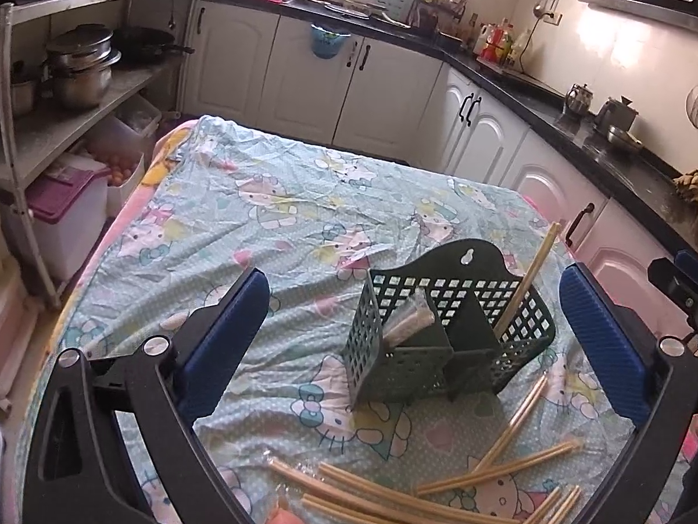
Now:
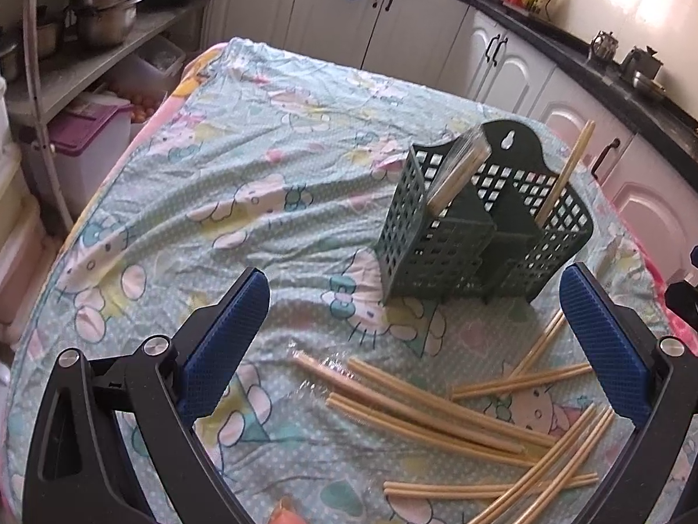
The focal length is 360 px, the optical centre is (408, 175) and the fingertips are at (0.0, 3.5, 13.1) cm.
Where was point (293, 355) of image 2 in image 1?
[268, 461]
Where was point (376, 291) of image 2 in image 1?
[344, 397]
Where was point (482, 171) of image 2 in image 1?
[442, 285]
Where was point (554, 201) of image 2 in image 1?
[515, 307]
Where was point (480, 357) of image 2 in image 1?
[445, 455]
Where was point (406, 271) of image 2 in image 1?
[370, 384]
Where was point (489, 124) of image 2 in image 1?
[448, 243]
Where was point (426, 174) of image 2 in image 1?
[381, 305]
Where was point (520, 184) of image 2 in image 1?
[482, 291]
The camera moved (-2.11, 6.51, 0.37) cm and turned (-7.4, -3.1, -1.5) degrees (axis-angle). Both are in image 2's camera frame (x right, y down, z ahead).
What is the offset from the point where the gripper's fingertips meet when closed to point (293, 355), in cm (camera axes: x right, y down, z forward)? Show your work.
Match in image 1: (268, 461)
Lens distortion: too large to triangulate
Estimated depth ≈ 23.4 cm
Right of the camera ≈ -8.6 cm
Down from the camera ≈ 13.4 cm
From the fingertips = (right, down, depth) − fingertips = (-8.6, 13.4, 23.4) − (0.0, 3.5, 13.1) = (-8.6, 9.9, 10.3) cm
Between the fingers? no
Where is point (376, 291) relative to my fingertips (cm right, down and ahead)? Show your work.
Match in image 1: (344, 397)
Lens distortion: too large to triangulate
Estimated depth ≈ 31.8 cm
Right of the camera ≈ -2.9 cm
Down from the camera ≈ 10.6 cm
From the fingertips = (right, down, depth) − fingertips = (-2.9, 10.6, 31.8) − (0.0, 3.5, 13.1) = (-2.9, 7.1, 18.7) cm
Between the fingers? no
